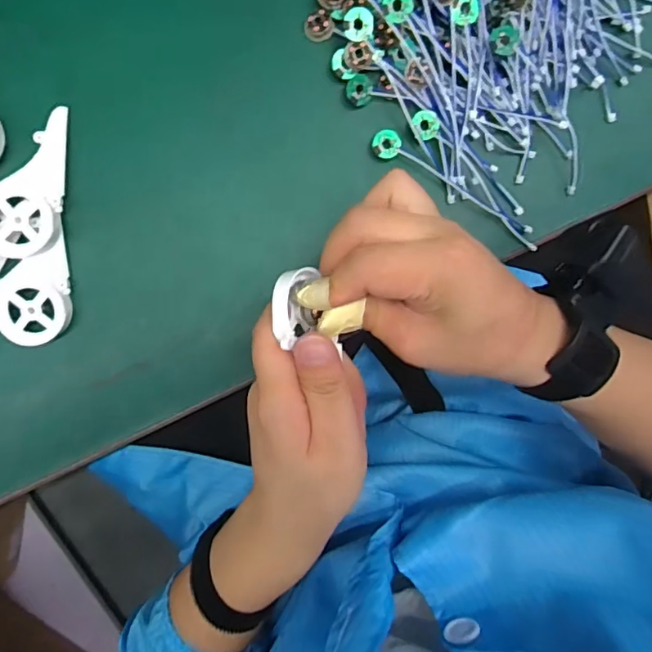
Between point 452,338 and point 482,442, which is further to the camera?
point 482,442

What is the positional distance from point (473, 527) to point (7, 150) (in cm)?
36.3

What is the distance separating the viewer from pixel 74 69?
0.325 m

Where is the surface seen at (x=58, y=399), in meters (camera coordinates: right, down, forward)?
(-0.176, 0.049, 0.341)

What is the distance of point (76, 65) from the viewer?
1.066ft

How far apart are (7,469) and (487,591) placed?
31.3 centimetres

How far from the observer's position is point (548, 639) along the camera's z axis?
0.870 feet

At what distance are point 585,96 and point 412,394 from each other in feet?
0.873

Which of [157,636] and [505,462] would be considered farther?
[505,462]

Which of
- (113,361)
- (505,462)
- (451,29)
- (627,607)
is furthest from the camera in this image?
(505,462)

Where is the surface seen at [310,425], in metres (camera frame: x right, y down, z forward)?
(-0.008, 0.049, 0.253)

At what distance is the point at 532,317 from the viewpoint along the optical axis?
26.4cm

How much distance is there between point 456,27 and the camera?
12.21 inches

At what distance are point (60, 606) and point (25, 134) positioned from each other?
1021 millimetres

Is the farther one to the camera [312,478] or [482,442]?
[482,442]

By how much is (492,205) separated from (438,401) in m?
0.197

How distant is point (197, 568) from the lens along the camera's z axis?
0.321 metres

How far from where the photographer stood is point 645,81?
0.348 meters

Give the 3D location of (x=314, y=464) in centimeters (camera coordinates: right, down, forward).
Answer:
(-0.6, 6.7, 25.1)

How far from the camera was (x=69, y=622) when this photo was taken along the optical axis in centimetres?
101.5

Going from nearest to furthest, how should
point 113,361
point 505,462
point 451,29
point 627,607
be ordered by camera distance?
point 627,607
point 451,29
point 113,361
point 505,462

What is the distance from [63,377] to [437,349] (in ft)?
0.798

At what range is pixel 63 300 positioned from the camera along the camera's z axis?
0.326m
